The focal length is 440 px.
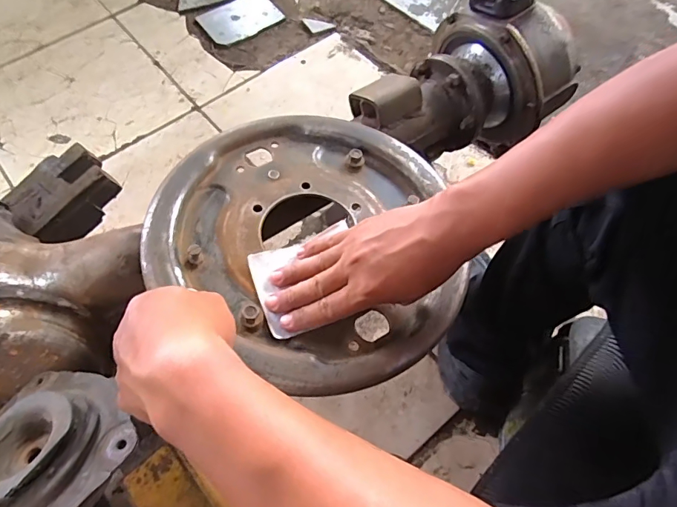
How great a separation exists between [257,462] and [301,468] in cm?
1.9

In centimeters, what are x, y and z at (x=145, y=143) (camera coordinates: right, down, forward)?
(-40.7, -23.2, 90.9)

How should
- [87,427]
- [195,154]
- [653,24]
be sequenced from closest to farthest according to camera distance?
[87,427]
[195,154]
[653,24]

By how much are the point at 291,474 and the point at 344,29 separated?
3.630ft

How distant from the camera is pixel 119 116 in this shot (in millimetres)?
930

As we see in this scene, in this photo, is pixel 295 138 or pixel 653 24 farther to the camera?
pixel 653 24

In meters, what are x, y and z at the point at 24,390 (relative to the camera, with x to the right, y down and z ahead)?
(-0.263, 0.115, 0.354)

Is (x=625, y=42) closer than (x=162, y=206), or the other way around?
(x=162, y=206)

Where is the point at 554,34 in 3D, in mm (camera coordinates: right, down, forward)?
(256, -261, 544)

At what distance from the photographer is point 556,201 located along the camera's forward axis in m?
0.32

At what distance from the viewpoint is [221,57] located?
1019mm

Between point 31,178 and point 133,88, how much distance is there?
1.439 feet

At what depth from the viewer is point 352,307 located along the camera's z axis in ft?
1.15

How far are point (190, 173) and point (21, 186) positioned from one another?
0.36m

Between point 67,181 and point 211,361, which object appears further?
point 67,181

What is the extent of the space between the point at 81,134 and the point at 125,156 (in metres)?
0.12

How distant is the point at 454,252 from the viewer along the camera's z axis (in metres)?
0.34

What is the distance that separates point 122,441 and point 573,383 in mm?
472

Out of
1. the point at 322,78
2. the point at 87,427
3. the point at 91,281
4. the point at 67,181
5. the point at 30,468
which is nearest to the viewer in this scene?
the point at 30,468

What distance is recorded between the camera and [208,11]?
108.8 cm

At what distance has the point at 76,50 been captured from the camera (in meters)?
1.00

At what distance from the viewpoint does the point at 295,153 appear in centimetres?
47.8

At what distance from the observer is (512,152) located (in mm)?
323
